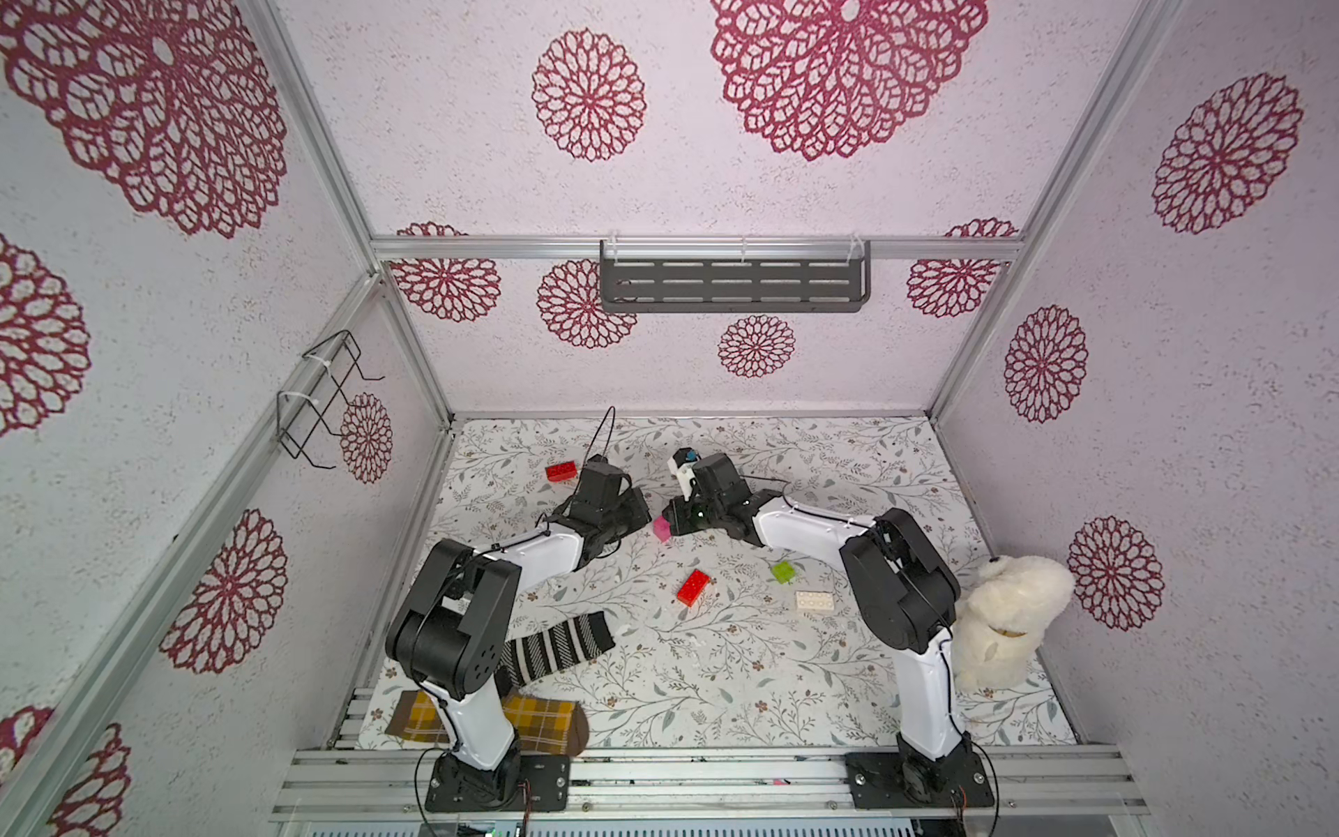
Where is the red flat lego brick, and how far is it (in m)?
(697, 582), 0.946 m
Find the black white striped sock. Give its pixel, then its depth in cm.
(543, 652), 87.5 cm
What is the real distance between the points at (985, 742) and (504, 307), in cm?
114.0
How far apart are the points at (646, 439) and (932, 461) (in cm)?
64.1
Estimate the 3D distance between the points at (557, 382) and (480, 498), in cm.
31.9
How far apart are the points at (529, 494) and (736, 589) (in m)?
0.470
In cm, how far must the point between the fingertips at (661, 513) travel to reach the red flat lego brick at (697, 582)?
14.4
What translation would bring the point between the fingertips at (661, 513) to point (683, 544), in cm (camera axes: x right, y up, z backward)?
4.3, -6.4, -3.5
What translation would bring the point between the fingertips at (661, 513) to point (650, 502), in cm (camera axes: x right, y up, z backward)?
-2.4, 1.4, -9.8
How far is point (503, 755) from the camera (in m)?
0.649
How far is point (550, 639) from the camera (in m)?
0.888
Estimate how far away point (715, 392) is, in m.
1.243
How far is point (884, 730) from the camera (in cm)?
80.5
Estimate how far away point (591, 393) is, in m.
1.235
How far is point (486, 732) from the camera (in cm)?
57.3
